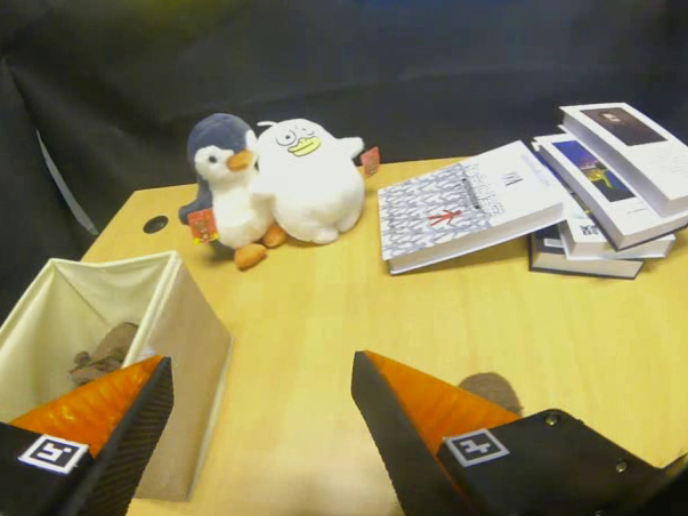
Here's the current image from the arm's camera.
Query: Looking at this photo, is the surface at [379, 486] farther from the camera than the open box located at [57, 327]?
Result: no
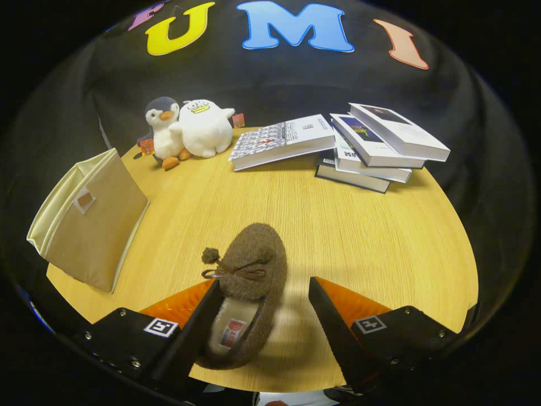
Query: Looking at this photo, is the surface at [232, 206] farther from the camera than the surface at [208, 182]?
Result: no
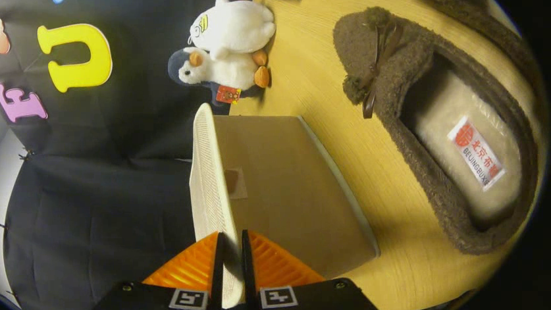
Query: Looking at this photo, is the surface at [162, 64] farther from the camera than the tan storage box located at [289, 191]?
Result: yes
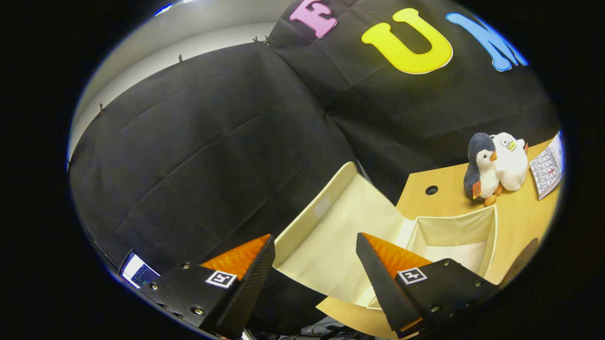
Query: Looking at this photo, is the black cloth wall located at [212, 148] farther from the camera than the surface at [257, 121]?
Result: no
